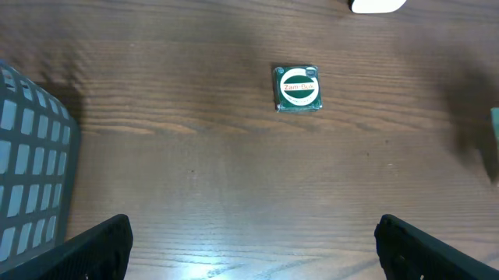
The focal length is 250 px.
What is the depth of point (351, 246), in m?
0.36
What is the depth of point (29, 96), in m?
0.23
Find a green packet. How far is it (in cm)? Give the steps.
Pixel: (297, 89)
Edge pixels: (295, 66), (298, 111)
Span in pixels = √((298 − 295)² + (111 − 66)²) = 45 px
Physical span ≈ 6.6 cm
Depth = focal length × physical span / span in pixels = 250 × 6.6 / 45 = 36.7 cm
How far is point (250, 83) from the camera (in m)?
0.38
